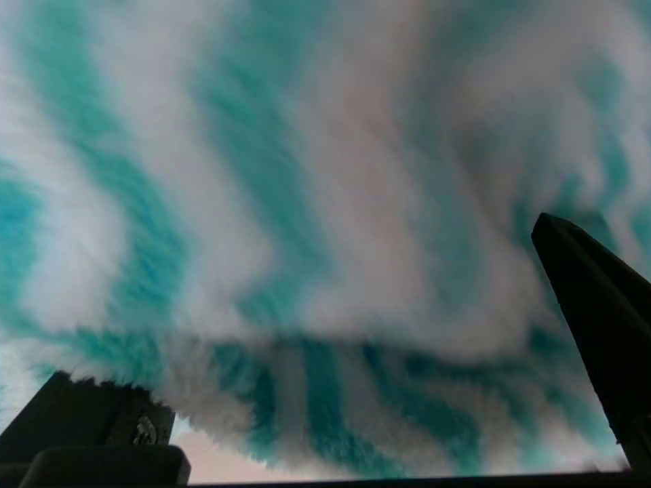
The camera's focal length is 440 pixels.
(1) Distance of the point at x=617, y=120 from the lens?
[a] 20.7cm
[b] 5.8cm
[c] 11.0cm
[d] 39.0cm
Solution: [c] 11.0cm
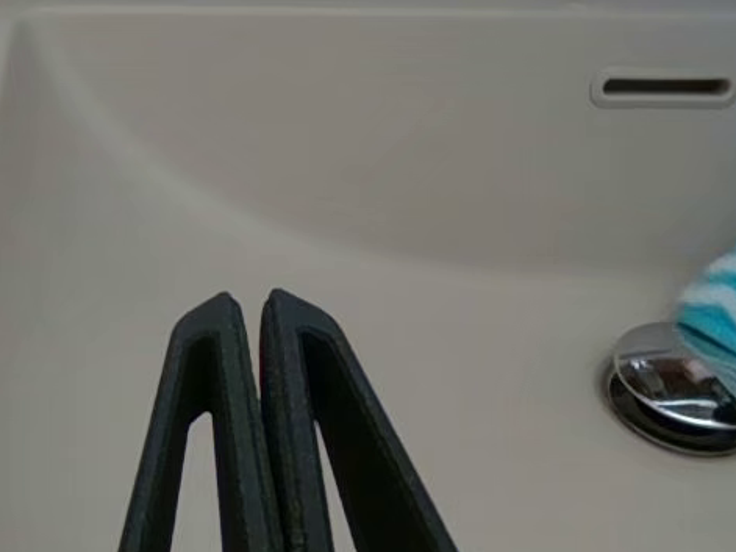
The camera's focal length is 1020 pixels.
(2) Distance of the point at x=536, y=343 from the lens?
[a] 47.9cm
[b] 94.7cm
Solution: [a] 47.9cm
